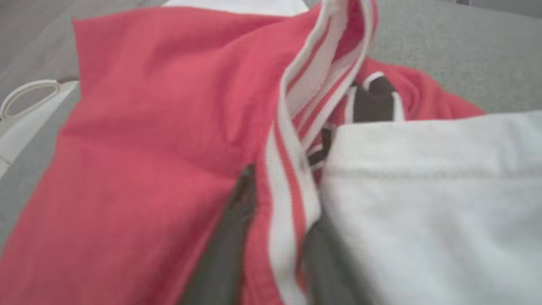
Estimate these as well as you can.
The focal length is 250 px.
Of the spot at pixel <435, 29> and the spot at pixel <5, 27>, the one with the larger depth is the spot at pixel <5, 27>.
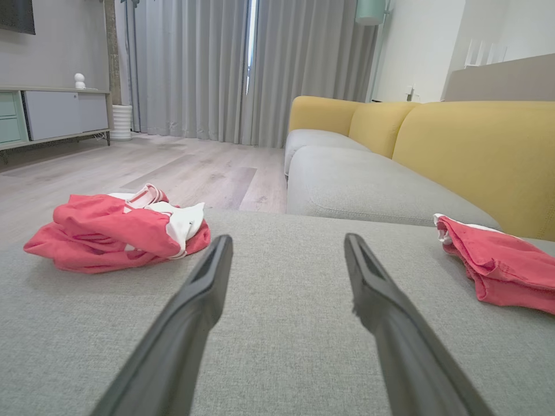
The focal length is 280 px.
Of the spot at pixel <441, 143> and the spot at pixel <366, 91>, the one with the larger depth is the spot at pixel <366, 91>.
